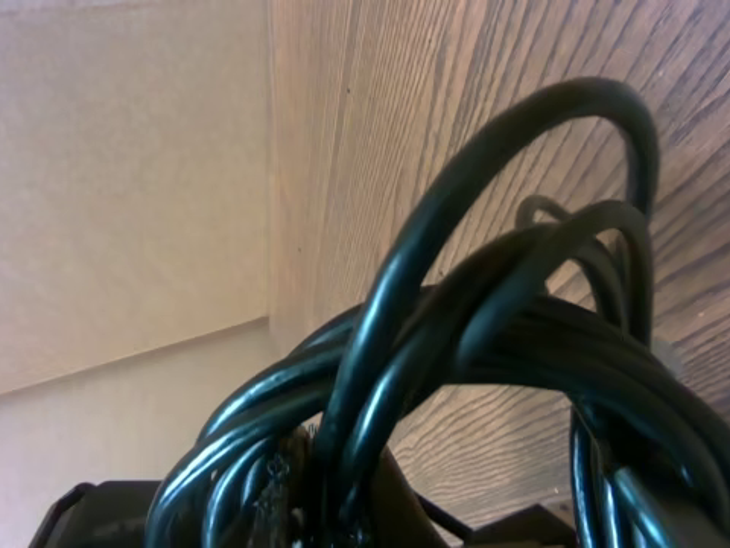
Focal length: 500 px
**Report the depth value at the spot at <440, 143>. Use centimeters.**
27.3 centimeters

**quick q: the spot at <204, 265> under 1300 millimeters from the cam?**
yep

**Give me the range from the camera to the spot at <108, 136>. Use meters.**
0.498 meters

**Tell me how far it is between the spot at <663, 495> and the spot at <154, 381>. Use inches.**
37.1 inches

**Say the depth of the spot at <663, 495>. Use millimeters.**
80 millimeters

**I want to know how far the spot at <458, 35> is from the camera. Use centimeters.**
23.4 centimeters

